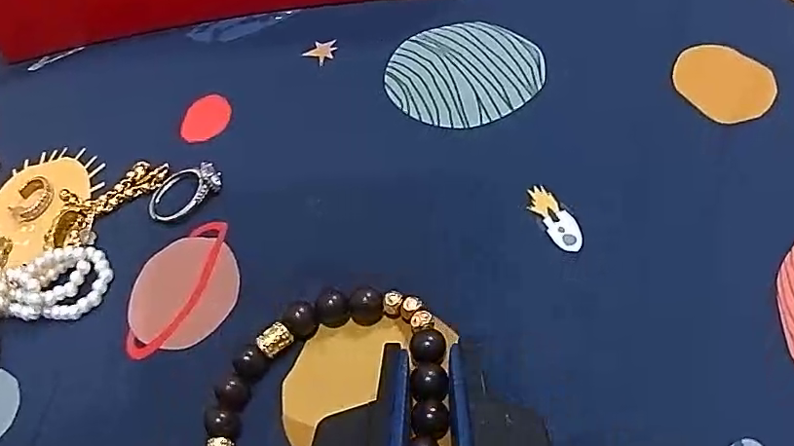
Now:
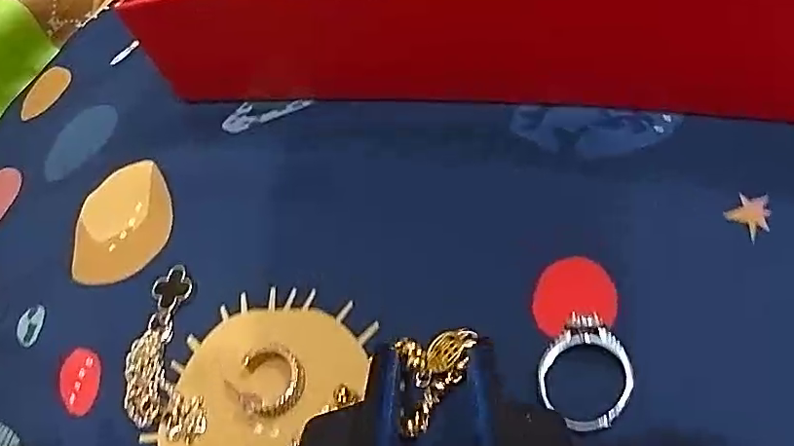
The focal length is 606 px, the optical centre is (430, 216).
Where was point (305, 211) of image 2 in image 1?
[68, 106]
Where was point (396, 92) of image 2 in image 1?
[129, 28]
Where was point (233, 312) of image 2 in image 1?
[19, 170]
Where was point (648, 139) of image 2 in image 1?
[268, 24]
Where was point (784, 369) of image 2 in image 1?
[329, 132]
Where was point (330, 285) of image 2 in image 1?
[74, 141]
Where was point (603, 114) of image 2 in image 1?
[248, 17]
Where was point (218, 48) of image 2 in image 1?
[24, 14]
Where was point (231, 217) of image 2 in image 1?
[26, 120]
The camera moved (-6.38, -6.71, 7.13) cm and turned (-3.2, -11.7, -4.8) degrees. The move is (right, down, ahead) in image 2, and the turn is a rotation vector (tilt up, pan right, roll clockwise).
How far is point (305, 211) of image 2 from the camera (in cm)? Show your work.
Same point in image 1: (68, 106)
Lens distortion: too large to triangulate
Estimated depth ≈ 16.4 cm
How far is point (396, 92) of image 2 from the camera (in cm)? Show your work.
Same point in image 1: (129, 28)
Lens distortion: too large to triangulate
Estimated depth ≈ 17.4 cm
